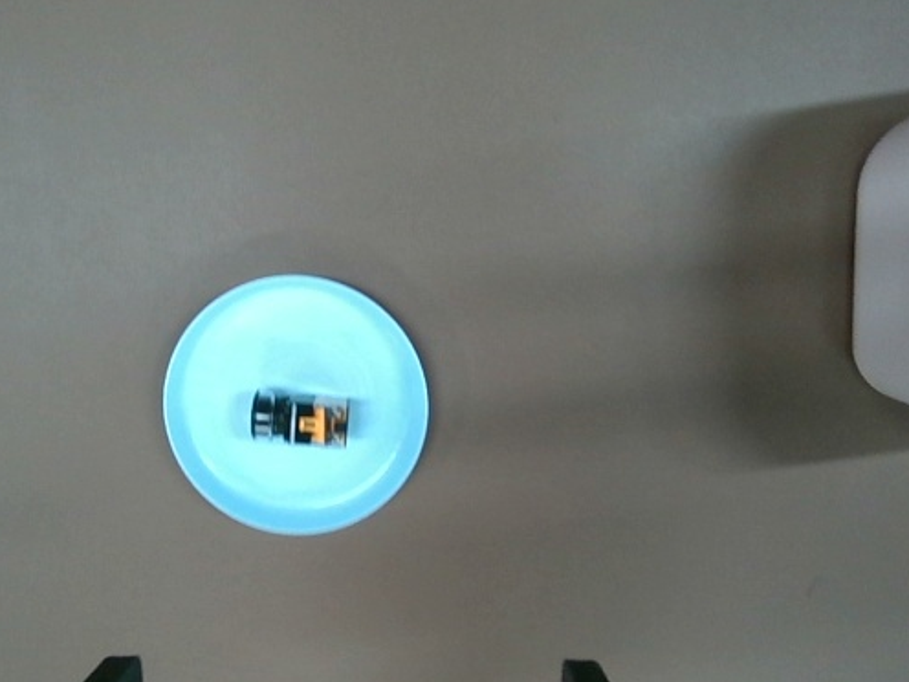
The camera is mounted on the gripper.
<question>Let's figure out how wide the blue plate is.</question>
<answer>About 186 millimeters.</answer>
